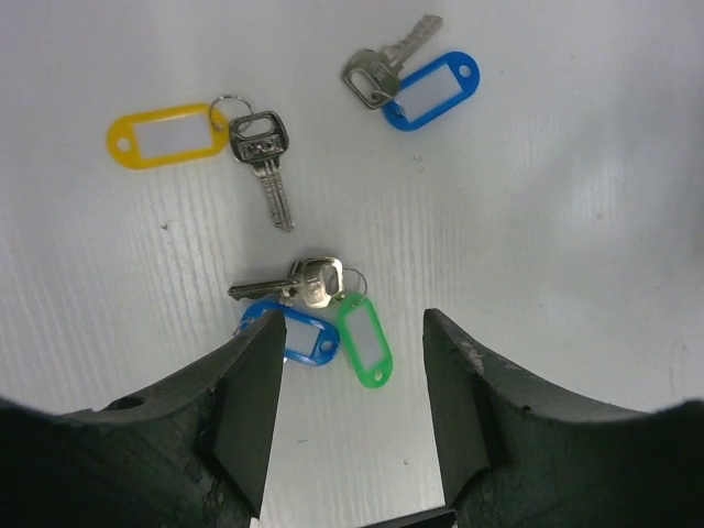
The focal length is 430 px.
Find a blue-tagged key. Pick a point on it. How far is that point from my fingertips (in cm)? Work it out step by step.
Where the fingertips would meet: at (351, 318), depth ~ 14.9 cm
Blue-tagged key: at (443, 83), depth ~ 19.4 cm
Ahead = object depth - fingertip depth = 19.4 - 14.9 = 4.5 cm
Right of the fingertips ~ 4.1 cm
Down from the fingertips ~ -10.1 cm
Straight-line distance = sqrt(ahead**2 + right**2 + down**2) = sqrt(4.5**2 + 4.1**2 + (-10.1)**2) = 11.8 cm
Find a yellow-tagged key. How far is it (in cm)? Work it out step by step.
Location: (157, 138)
Edges: (107, 146), (227, 126)
Size in the image = sqrt((227 - 107)**2 + (146 - 126)**2) = 122 px
Real size ~ 4.9 cm
Depth = focal length * real size / size in the image = 430 * 4.9 / 122 = 17.3 cm
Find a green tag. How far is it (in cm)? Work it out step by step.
Location: (363, 336)
Edges: (347, 295), (381, 386)
Size in the image = sqrt((381 - 347)**2 + (386 - 295)**2) = 97 px
Real size ~ 4.9 cm
Depth = focal length * real size / size in the image = 430 * 4.9 / 97 = 21.7 cm
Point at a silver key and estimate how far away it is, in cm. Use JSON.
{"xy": [260, 151], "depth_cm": 18.4}
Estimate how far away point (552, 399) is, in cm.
7.4
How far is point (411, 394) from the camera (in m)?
0.221
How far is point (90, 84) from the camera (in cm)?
16.9
